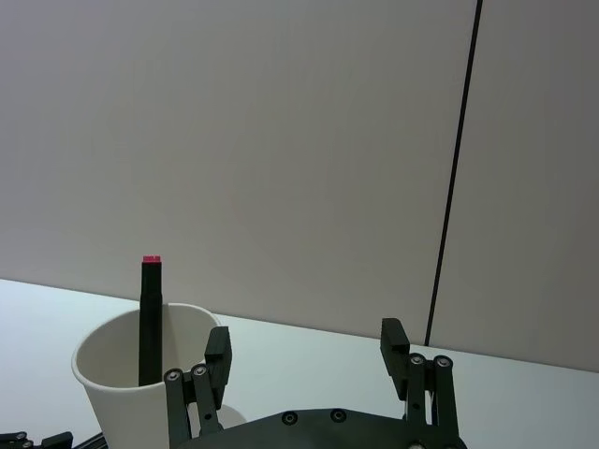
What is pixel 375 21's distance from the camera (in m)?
0.311

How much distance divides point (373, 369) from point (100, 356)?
25.7cm

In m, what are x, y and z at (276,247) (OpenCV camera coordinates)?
(-0.023, 0.025, 0.412)

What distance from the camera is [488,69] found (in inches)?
11.85

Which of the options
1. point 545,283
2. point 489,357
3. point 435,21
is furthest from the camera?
point 489,357

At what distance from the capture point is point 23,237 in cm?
51.1

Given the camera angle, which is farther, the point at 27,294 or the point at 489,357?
the point at 27,294

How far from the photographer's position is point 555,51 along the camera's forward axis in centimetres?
28.5

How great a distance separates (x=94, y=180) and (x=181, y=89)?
0.168m

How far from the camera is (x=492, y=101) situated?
1.011 ft

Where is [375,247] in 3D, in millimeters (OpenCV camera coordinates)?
(81, 23, 381)

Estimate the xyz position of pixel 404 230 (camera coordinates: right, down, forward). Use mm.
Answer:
(107, 6, 367)

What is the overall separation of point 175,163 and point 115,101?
3.67 inches

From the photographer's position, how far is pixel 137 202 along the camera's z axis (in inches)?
17.38

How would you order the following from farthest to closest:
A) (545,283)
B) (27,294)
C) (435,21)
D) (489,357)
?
1. (27,294)
2. (489,357)
3. (545,283)
4. (435,21)

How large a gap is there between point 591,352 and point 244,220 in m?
0.374

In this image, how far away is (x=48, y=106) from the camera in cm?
42.6

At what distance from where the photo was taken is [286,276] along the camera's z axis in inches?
16.60

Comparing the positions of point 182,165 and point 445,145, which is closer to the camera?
point 445,145

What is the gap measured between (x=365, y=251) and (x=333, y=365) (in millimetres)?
124

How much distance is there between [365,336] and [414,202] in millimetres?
167

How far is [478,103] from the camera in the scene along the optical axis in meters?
0.311

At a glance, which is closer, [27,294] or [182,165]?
[182,165]
